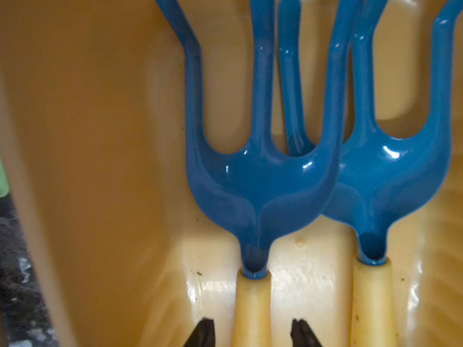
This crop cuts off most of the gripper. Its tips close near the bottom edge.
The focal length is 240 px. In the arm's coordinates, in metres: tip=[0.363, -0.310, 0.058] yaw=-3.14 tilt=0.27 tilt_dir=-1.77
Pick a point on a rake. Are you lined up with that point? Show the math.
Rake: at (261, 186)
Going straight down, the gripper lands at: (252, 303)
Offset right in the image ≈ 0.005 m
Offset up in the image ≈ 0.051 m
Image right, in the arm's axes = (cos(yaw), sin(yaw)) = (cos(-3.14), sin(-3.14)) = (-1.000, -0.002)
Image up, in the arm's axes = (-sin(yaw), cos(yaw)) = (0.002, -1.000)
Move = offset right × image right + offset up × image up = 0.005 × (-1.000, -0.002) + 0.051 × (0.002, -1.000) = (-0.005, -0.051) m
Goal = tip + move = (0.363, -0.310) + (-0.005, -0.051) = (0.358, -0.361) m
Distance to move = √((-0.005)² + (-0.051)²) = 0.051 m
Lined up (within 0.02 m)? 0.051 ≥ 0.02, so no
